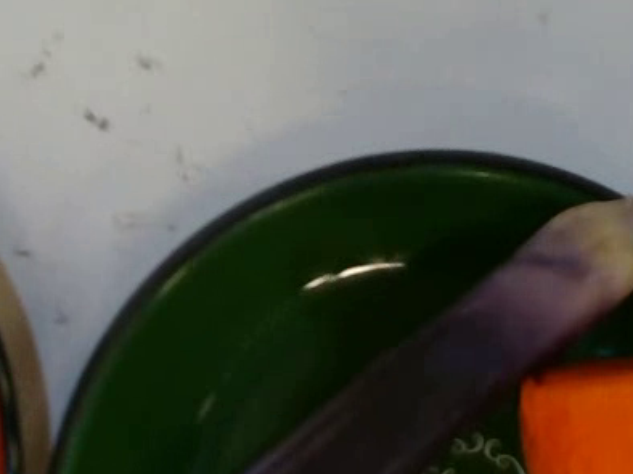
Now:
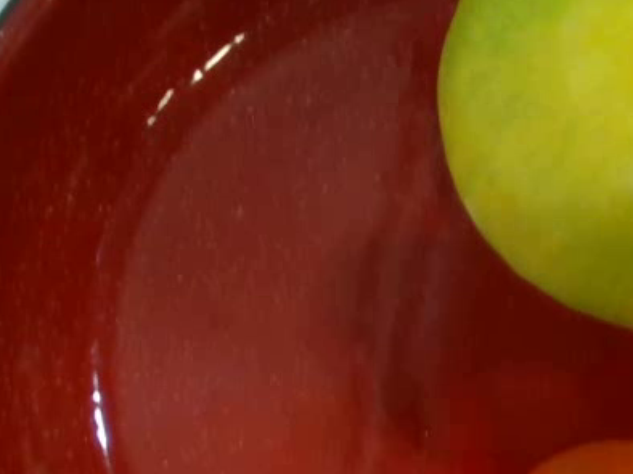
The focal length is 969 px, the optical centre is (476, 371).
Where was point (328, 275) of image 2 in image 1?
out of view
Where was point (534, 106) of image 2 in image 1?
out of view
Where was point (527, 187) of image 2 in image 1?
out of view
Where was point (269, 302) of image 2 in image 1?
out of view
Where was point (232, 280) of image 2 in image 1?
out of view
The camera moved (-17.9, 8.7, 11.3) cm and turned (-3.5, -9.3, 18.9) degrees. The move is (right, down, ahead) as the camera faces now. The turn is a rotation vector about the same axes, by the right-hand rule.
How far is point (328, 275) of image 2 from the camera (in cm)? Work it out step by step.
Match in image 1: out of view, so can't triangulate
Depth by eye ≈ 23.5 cm
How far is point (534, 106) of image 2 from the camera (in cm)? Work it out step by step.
Match in image 1: out of view, so can't triangulate
Depth by eye ≈ 17.1 cm
